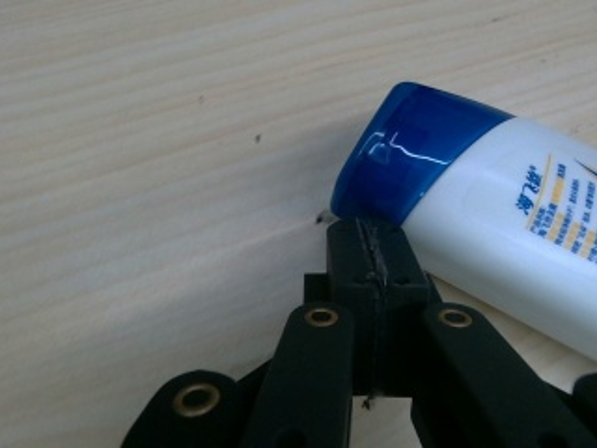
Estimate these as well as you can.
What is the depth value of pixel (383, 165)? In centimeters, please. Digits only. 11.1
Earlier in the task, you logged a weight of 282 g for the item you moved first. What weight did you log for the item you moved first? I logged a weight of 282 g for it.
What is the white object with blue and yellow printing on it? It is a plastic bottle with a blue cap, probably shampoo.
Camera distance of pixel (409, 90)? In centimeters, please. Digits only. 11.7
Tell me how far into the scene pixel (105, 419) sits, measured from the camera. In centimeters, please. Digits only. 11.2
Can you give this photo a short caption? A robot gripper reaches toward an item lying on a pale wooden surface.
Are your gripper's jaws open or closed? Closed together
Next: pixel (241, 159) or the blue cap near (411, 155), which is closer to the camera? blue cap near (411, 155)
